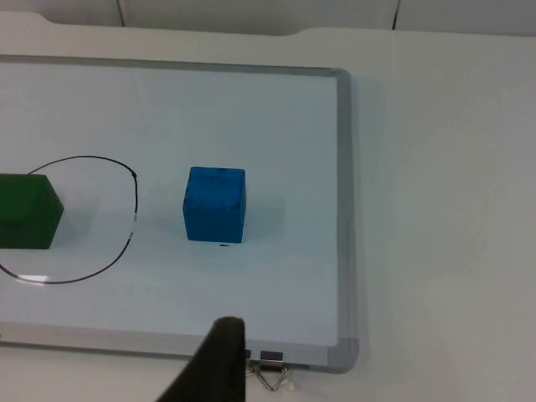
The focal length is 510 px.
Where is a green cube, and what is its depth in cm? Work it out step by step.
Position in the image: (29, 212)
Endpoints: (31, 174), (31, 249)
Size in pixels = 249 - 174 = 75 px
True size ≈ 6.6 cm
Distance = focal length · true size / size in pixels = 510 · 6.6 / 75 = 44.9 cm
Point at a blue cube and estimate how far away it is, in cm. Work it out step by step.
Position in the image: (215, 205)
Endpoints: (212, 241), (216, 167)
Size in pixels = √((216 - 212)² + (241 - 167)²) = 74 px
True size ≈ 6.7 cm
Distance = focal length · true size / size in pixels = 510 · 6.7 / 74 = 46.2 cm
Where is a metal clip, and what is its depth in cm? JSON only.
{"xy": [270, 368], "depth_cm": 39.4}
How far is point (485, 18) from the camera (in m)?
0.71
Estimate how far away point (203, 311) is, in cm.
42.4
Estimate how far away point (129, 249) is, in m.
0.47
